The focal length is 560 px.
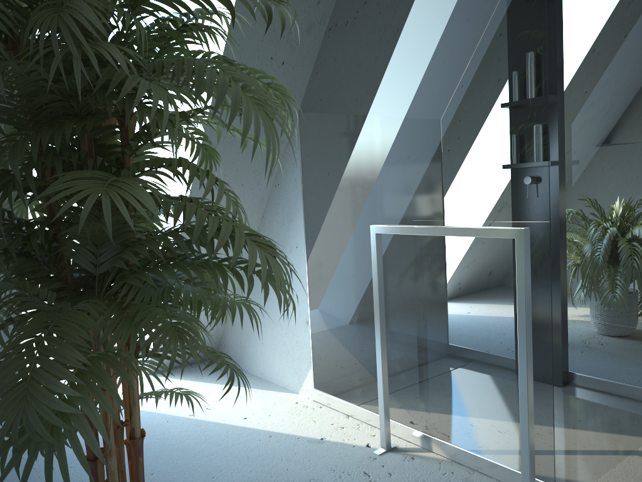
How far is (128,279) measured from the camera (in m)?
1.04

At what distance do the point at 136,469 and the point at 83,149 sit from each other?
2.32 feet

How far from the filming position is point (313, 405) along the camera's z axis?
103 inches

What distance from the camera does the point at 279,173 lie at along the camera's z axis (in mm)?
2707

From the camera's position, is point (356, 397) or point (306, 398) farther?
point (306, 398)

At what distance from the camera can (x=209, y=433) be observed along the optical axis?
2.36m

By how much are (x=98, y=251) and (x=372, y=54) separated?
4.66 ft

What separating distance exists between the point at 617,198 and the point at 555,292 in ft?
1.70

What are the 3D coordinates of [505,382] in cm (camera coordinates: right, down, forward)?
(60, 46, 181)

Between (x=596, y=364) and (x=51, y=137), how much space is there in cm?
247

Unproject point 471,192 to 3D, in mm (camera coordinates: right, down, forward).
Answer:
(498, -159, 1838)

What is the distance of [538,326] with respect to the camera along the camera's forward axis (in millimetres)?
1696

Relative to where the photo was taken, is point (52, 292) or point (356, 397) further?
point (356, 397)

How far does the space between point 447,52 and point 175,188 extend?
141cm

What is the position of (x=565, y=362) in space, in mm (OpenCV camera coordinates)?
(1181, 585, 2682)

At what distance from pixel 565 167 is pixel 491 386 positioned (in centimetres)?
127

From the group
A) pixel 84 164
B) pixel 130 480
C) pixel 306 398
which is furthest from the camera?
pixel 306 398

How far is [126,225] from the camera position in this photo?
1.04 metres

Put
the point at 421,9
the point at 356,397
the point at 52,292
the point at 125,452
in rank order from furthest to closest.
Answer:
the point at 356,397 → the point at 125,452 → the point at 421,9 → the point at 52,292

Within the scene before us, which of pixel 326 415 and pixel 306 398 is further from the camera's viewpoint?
pixel 306 398

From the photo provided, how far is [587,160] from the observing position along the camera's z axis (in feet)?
8.30

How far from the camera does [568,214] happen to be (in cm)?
263

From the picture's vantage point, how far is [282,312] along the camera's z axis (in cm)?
281
